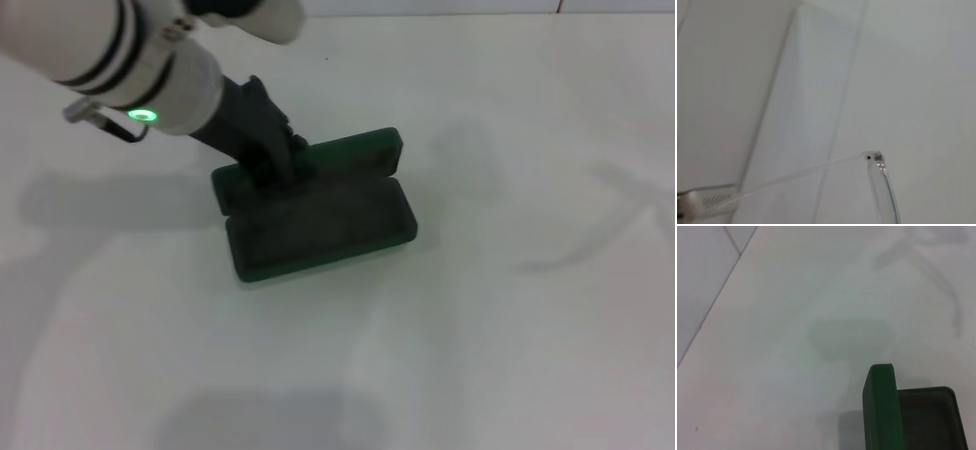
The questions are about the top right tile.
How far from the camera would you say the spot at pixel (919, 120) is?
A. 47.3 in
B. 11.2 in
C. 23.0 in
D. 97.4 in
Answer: C
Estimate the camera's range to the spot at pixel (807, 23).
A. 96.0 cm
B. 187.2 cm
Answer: A
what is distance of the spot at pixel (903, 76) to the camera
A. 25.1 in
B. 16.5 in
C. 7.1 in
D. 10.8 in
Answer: A
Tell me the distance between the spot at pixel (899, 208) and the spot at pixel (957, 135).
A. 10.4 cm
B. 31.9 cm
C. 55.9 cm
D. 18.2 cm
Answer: D
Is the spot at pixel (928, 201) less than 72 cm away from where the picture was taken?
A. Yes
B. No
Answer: A
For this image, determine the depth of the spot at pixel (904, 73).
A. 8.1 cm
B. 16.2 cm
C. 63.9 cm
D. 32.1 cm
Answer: C
